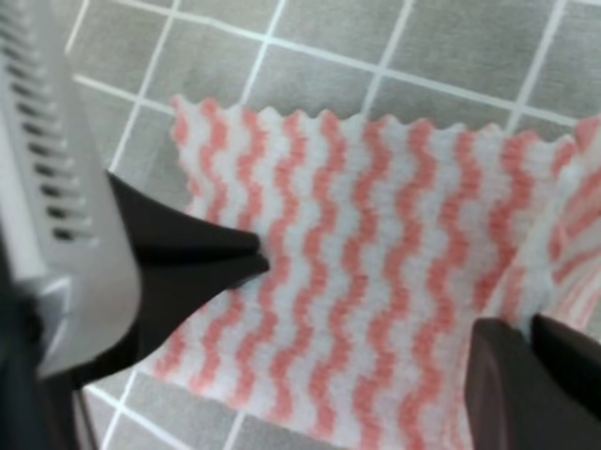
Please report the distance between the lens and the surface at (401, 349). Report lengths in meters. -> 0.178
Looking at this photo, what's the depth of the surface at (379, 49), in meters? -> 0.203
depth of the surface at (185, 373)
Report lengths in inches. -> 8.4
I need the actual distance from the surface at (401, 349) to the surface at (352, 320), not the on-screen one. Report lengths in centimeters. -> 1.8
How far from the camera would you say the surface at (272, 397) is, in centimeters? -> 19.5
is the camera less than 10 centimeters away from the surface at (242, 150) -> No
